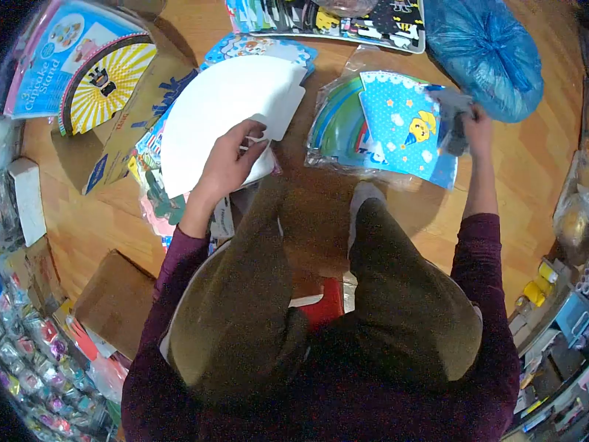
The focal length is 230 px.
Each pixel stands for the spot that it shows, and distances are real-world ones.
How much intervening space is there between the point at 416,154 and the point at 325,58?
298 mm

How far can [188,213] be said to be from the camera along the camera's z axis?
292mm

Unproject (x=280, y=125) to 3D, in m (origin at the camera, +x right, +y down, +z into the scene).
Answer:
(-0.027, -0.176, 0.393)

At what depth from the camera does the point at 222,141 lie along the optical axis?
0.286 m

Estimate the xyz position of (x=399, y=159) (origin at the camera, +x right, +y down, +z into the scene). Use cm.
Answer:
(23.2, -14.0, 45.4)

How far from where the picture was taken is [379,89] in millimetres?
389

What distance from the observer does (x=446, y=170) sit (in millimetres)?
450

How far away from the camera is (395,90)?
38.5 cm

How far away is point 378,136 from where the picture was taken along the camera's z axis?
436 millimetres

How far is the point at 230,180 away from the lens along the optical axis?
0.959 ft

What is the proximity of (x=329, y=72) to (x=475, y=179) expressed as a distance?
362mm

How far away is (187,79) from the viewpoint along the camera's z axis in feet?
1.319

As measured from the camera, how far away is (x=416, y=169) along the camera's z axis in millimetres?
464

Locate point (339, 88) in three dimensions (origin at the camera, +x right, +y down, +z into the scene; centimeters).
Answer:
(8.9, -27.9, 40.8)
